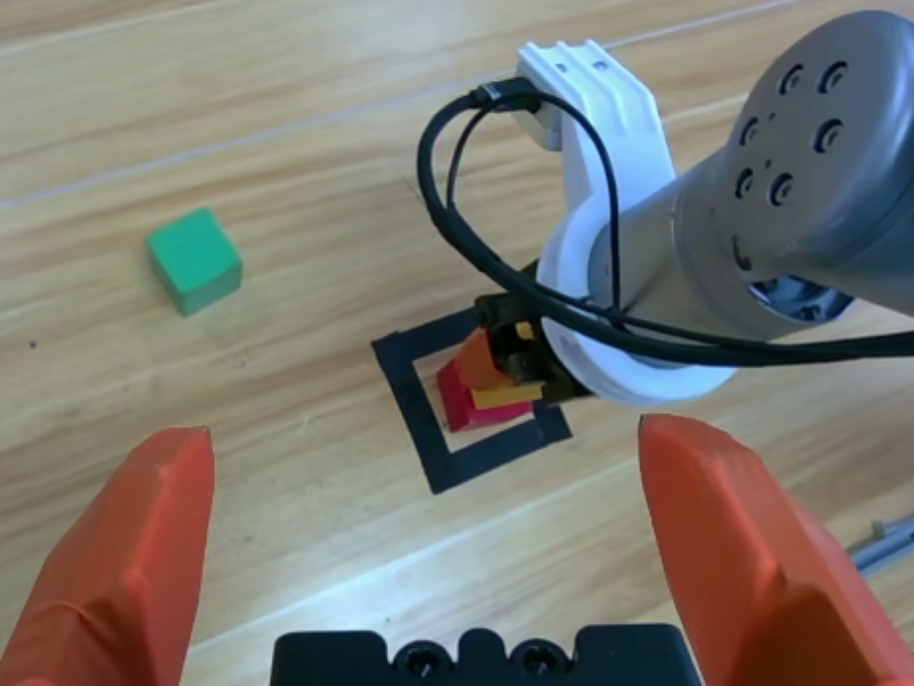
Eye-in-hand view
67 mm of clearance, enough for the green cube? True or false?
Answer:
True.
